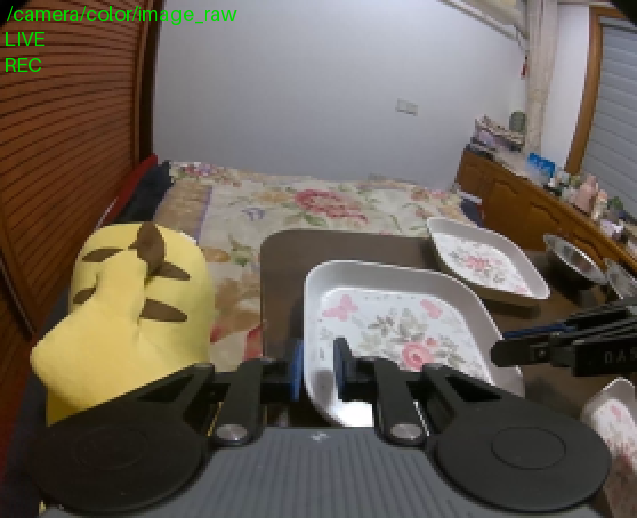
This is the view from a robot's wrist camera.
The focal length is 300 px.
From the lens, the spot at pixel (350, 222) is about 100 centimetres away.
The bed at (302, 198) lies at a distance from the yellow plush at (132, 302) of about 92 centimetres.
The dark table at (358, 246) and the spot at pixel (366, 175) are 202 centimetres apart.
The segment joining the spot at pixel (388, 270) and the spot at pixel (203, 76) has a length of 200 centimetres.
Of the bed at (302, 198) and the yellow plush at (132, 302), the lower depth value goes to the yellow plush.
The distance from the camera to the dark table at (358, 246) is 31 centimetres.
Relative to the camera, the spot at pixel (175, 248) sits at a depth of 39 centimetres.
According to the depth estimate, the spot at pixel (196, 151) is 182 centimetres from the camera.
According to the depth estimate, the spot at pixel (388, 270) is 25 centimetres from the camera.
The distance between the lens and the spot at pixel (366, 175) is 216 centimetres.
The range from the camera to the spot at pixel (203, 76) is 151 centimetres.
